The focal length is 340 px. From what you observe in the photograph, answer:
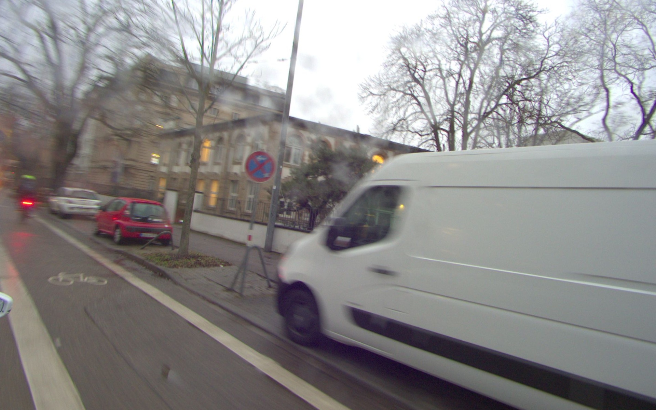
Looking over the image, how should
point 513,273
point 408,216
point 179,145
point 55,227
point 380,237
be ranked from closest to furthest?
point 513,273 < point 408,216 < point 380,237 < point 55,227 < point 179,145

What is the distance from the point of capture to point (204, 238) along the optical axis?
14381 millimetres

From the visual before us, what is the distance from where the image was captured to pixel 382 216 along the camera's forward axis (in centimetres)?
362

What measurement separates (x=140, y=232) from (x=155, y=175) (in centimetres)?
2966

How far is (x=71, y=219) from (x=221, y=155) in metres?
12.9

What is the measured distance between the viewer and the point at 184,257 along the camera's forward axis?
832cm

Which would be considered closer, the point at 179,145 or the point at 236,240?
the point at 236,240

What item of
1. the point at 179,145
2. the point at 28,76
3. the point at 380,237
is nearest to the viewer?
the point at 380,237

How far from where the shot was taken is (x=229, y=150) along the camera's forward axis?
1063 inches

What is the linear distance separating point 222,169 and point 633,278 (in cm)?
2781

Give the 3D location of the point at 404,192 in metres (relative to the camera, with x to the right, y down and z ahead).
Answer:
(0.86, -0.24, 3.87)

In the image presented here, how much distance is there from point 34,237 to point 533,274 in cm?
1194

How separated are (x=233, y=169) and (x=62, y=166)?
421 inches

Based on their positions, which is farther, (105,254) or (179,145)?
(179,145)

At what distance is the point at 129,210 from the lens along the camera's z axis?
34.8 ft

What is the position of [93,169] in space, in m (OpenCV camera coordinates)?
(-38.16, -6.91, 54.54)

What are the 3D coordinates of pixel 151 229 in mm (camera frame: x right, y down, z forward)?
(-5740, 489, 10898)

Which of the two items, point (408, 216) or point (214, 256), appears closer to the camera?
point (408, 216)

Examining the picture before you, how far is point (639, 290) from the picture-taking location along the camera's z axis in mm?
2302

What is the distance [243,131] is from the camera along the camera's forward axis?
85.6 feet

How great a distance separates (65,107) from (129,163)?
24.7 m

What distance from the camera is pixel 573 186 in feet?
8.73

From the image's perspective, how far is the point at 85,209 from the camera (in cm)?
1653
